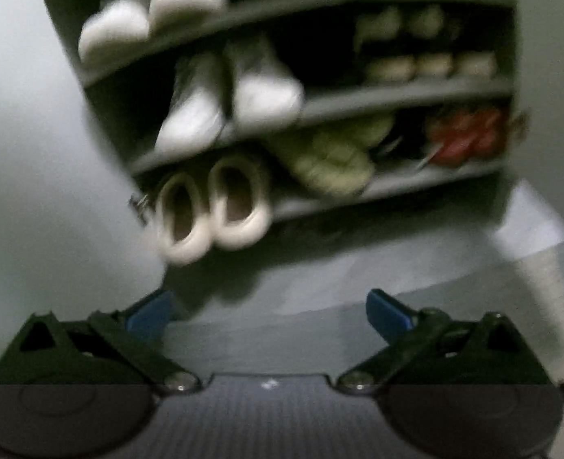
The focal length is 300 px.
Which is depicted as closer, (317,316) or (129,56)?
(129,56)

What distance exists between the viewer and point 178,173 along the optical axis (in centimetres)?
51.4

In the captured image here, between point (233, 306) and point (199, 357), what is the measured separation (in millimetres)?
135

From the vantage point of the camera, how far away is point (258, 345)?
56.2 centimetres

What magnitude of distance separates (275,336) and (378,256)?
285 millimetres

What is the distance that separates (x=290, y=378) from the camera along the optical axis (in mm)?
62

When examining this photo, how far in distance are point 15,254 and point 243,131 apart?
0.352 m

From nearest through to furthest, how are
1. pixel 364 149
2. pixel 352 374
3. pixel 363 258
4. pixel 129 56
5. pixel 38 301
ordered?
pixel 352 374, pixel 38 301, pixel 129 56, pixel 364 149, pixel 363 258

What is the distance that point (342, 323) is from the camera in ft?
1.836

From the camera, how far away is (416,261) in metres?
0.620

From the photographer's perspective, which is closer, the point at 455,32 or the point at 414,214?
the point at 455,32

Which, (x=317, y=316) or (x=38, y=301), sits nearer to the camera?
(x=38, y=301)

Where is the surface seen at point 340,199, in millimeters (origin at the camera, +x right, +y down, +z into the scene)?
(106, -54, 540)

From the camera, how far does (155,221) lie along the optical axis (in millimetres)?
520

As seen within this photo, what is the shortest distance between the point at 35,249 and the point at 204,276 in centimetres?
47.9

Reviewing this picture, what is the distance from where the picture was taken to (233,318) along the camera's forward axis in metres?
0.620

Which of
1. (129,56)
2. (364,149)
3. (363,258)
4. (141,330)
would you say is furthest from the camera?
(363,258)

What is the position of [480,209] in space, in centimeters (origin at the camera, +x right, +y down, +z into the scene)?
(52.4, -5.0, 67.6)

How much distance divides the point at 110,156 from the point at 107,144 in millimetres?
20

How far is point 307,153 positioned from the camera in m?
0.502

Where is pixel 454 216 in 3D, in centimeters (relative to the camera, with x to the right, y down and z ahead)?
(43.8, -3.1, 68.2)

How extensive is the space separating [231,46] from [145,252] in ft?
1.229

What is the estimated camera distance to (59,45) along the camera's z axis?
0.951ft
